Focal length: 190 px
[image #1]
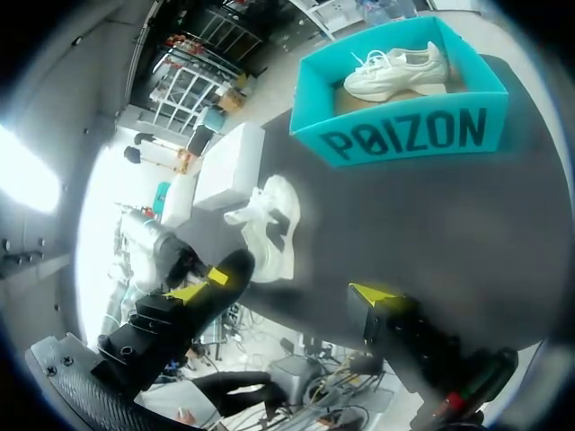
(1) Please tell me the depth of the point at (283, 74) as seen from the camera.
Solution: 224.7cm
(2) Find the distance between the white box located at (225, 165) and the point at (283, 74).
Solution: 250.1cm
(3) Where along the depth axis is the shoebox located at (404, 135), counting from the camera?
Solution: 24.8cm
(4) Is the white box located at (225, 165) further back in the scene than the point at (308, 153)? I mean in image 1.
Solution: Yes
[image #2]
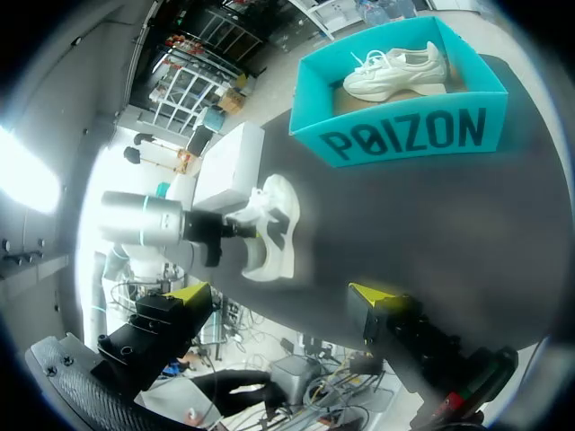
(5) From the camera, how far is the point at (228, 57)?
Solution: 253.7cm
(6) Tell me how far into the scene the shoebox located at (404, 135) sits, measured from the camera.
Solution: 24.9cm
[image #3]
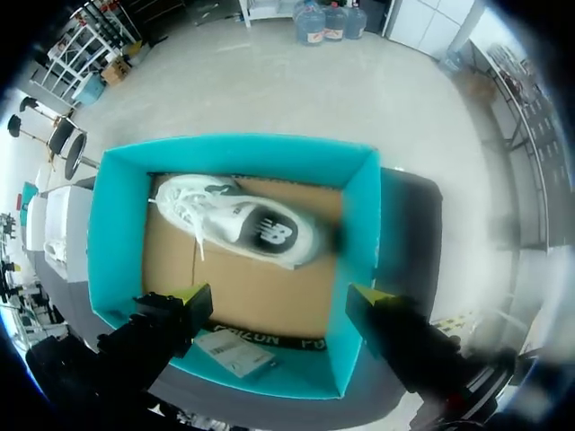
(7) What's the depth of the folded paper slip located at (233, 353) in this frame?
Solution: 21.6cm
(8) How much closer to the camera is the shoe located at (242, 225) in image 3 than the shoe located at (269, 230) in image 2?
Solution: 22.1cm
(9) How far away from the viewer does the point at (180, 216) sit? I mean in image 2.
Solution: 31.5cm
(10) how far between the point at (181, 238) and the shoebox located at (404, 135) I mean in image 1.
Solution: 136.6cm
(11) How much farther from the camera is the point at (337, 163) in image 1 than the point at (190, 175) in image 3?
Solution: 12.6cm
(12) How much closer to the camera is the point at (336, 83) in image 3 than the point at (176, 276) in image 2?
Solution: 286.6cm
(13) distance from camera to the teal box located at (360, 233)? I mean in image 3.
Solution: 19.9cm
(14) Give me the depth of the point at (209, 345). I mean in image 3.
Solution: 22.2cm
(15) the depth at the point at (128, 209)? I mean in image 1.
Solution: 134.0cm
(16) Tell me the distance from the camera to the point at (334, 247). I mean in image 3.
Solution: 30.3cm
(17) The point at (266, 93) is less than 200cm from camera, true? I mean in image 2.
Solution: No
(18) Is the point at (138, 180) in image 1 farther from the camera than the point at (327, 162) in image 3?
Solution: Yes
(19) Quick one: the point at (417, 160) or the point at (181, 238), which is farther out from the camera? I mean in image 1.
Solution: The point at (181, 238)
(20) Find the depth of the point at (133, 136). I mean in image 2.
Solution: 331.9cm
